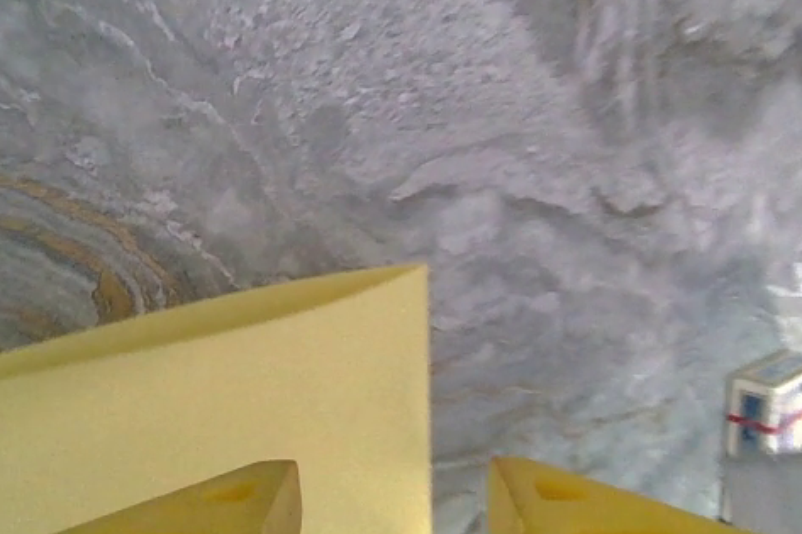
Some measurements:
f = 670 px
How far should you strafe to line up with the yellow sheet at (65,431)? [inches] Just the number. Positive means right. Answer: -2.3
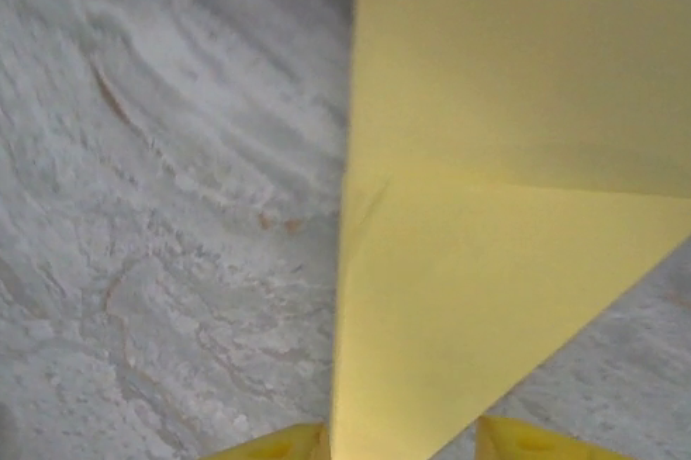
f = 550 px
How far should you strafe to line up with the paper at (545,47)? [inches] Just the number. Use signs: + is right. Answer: 1.4
